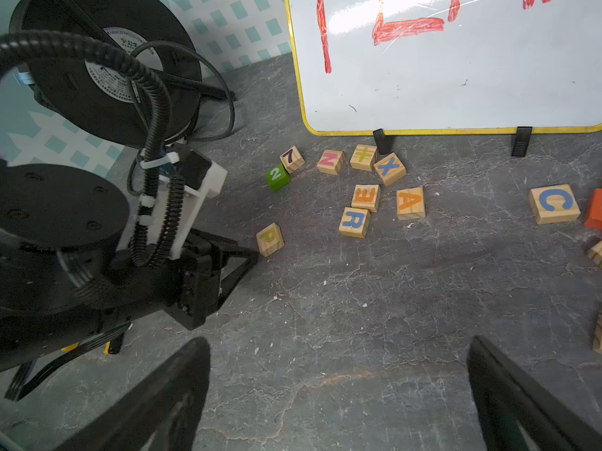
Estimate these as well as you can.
**From which side should air be blown at the whiteboard at (x=490, y=55) to move it away from the photo's middle, right or left?**
left

**Would the whiteboard at (x=490, y=55) appear on the right or left if this photo were shown mirrored?**
left

